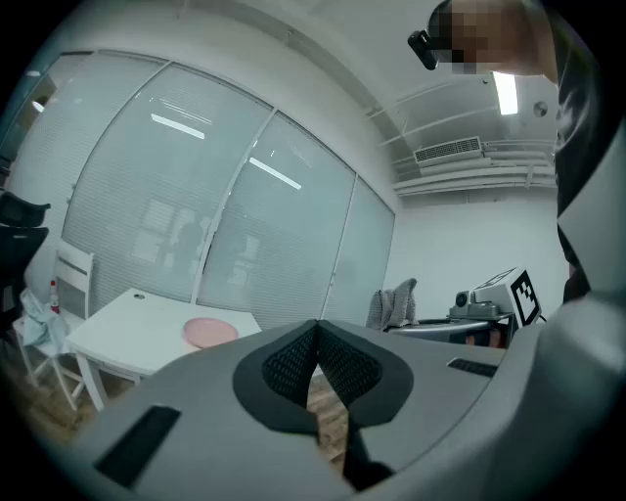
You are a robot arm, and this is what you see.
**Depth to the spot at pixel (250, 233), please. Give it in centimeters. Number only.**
95.3

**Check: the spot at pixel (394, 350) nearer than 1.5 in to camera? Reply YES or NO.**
NO.

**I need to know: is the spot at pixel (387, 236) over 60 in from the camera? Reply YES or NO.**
YES.

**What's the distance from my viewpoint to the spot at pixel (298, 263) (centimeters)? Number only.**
118.6

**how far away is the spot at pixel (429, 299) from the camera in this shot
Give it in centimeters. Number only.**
157.8

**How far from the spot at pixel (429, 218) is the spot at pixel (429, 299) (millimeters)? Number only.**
1203

